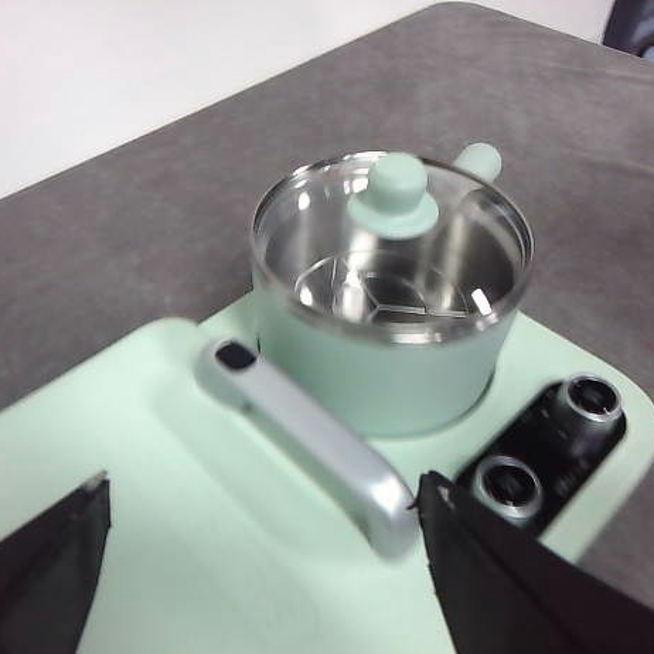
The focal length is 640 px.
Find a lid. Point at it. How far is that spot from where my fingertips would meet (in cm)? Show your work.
Where the fingertips would meet: at (270, 494), depth ≈ 12.3 cm
Lid: at (385, 247), depth ≈ 35.5 cm
Forward = object depth − fingertip depth = 35.5 − 12.3 = 23.2 cm
Right of the fingertips ≈ 6.5 cm
Down from the fingertips ≈ -8.1 cm
Distance = √(forward² + right² + down²) = √(23.2² + 6.5² + (-8.1)²) = 25.4 cm
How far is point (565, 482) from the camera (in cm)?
34.6
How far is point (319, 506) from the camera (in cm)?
31.5
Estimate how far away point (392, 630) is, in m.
0.28
